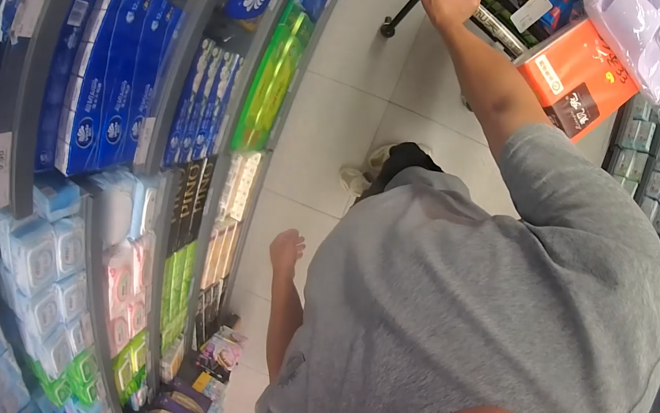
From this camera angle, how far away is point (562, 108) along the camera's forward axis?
371mm

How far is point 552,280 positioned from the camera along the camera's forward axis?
0.153 meters

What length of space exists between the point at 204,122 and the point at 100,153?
38.4cm

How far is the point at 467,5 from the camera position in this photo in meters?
0.398

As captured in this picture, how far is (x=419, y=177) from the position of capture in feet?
1.871

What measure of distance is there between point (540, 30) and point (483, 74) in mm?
304

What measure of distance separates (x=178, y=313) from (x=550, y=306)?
1245 mm

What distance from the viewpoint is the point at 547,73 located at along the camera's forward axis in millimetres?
358

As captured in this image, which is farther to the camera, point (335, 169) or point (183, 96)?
point (335, 169)

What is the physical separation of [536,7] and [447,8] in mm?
184

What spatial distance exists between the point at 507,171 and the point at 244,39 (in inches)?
33.91

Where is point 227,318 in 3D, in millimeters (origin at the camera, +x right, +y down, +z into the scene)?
(-575, 620, 1605)

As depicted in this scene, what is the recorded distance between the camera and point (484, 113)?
1.077 feet

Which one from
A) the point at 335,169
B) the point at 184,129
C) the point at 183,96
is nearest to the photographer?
the point at 183,96

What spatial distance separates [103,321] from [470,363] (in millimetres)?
751

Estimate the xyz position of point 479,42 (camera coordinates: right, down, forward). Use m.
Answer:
(0.195, -0.219, 0.342)

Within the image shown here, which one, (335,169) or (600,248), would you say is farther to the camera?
(335,169)

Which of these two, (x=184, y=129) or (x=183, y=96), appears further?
(x=184, y=129)

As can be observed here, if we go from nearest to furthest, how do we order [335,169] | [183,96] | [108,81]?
1. [108,81]
2. [183,96]
3. [335,169]

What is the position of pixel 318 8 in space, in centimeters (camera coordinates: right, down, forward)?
(-6.3, -79.1, 107.9)

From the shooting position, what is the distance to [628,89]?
31.3cm

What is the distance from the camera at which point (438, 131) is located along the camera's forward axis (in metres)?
1.275

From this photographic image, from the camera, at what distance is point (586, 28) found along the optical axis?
0.306 m
